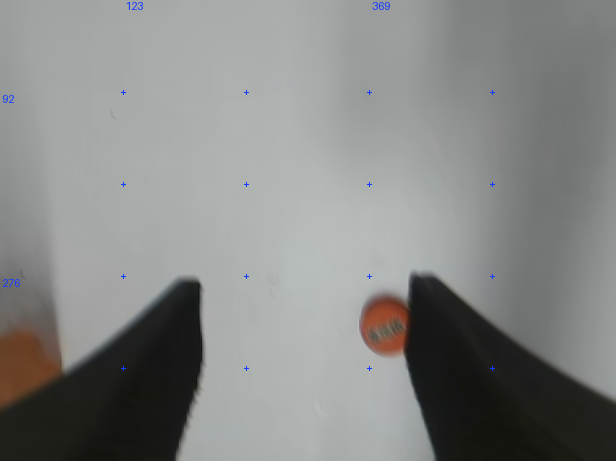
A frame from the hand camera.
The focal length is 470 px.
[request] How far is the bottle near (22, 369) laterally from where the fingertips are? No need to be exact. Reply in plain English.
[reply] Should be 18 cm to the left.
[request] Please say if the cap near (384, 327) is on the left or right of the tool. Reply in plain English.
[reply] Pretty sure it's right.
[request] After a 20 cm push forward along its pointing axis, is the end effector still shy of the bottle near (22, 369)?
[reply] no
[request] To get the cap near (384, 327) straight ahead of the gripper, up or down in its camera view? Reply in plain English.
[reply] Needs to go down.
